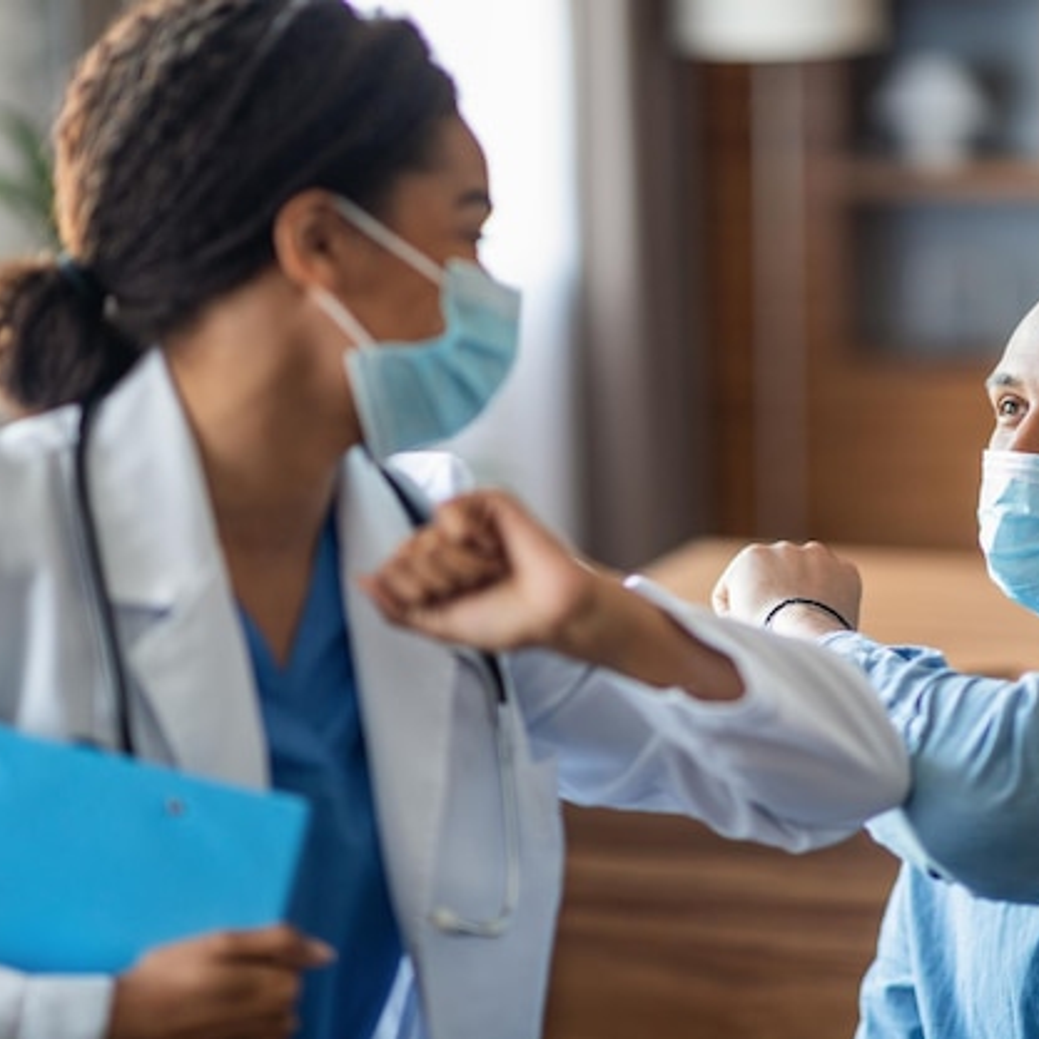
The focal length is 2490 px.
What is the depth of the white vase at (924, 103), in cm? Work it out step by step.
Edges: (931, 50), (931, 169)
True size ≈ 25.7 cm
Size in pixels = 169 − 50 = 119 px
Distance from the camera = focal length × true size / size in pixels = 2490 × 25.7 / 119 = 537.8 cm
